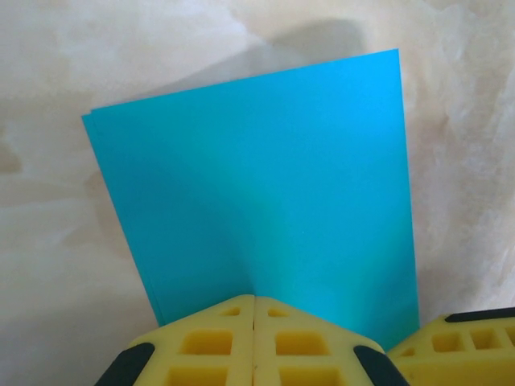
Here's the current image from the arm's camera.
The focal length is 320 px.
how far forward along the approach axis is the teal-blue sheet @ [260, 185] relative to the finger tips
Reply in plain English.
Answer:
The fingertips would draw even with the teal-blue sheet after a forward move of 0.9 centimeters.
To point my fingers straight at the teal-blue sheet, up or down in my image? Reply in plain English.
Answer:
Seen from the hand camera, aiming at the teal-blue sheet calls for a shift up.
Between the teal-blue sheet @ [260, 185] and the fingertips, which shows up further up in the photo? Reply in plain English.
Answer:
The teal-blue sheet @ [260, 185] is further up in the photo.
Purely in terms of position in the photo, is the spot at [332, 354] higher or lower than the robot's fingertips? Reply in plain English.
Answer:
The spot at [332, 354] is lower in the photo.
